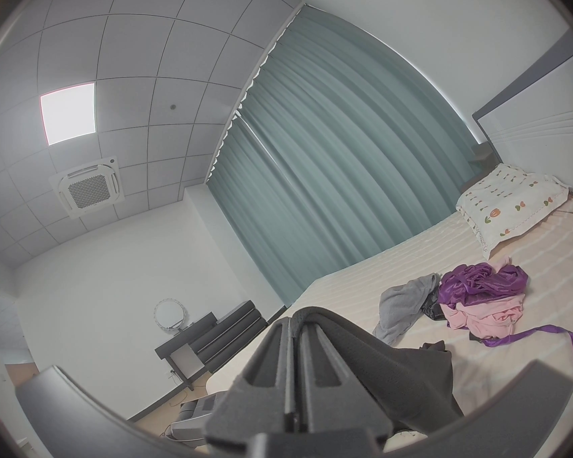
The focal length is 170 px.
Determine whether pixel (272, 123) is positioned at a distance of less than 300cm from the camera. yes
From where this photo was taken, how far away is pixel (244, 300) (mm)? From the viewpoint of this photo, pixel (244, 300) is 2894mm away.
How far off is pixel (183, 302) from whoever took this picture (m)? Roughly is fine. Pixel (183, 302) has a depth from the camera of 2.42m.
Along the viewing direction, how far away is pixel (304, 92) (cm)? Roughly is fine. Pixel (304, 92) is at a depth of 153cm.
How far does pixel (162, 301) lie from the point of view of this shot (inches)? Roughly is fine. The camera sees pixel (162, 301) at a depth of 89in.
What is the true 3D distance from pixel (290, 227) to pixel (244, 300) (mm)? Pixel (290, 227) and pixel (244, 300) are 1609mm apart.
